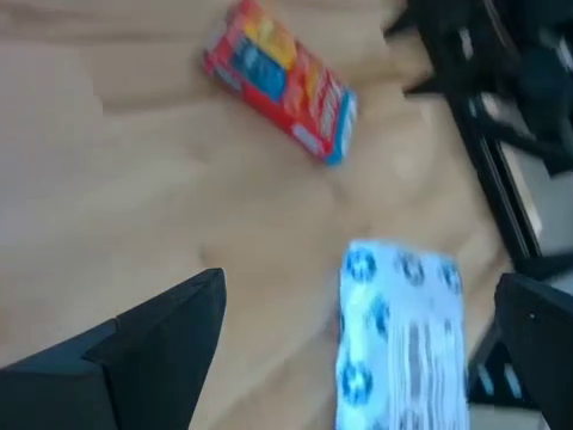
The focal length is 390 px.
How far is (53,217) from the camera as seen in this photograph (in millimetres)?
212

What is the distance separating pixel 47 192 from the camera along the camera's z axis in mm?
214

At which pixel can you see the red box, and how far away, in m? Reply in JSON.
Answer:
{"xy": [281, 78], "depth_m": 0.314}

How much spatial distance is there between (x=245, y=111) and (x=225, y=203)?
0.08 meters

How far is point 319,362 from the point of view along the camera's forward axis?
0.981 ft

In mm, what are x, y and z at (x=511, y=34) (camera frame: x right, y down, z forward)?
(180, -145, 293)

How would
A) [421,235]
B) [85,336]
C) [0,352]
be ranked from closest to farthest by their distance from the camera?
[85,336]
[0,352]
[421,235]

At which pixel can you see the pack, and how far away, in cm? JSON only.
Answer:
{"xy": [405, 341], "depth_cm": 28.6}

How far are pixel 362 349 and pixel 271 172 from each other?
151 millimetres

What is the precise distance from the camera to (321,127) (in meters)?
0.33

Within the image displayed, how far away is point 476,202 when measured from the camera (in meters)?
0.55

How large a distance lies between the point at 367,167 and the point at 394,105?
0.365 ft

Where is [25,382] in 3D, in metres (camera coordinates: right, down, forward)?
(-0.029, 0.019, 0.046)

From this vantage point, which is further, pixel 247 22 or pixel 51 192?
pixel 247 22

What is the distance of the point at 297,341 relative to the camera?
0.29m

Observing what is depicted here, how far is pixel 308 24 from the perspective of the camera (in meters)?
0.38

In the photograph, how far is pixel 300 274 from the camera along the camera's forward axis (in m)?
0.31

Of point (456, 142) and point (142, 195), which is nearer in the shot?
point (142, 195)

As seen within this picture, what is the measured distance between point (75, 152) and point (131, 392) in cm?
19.7
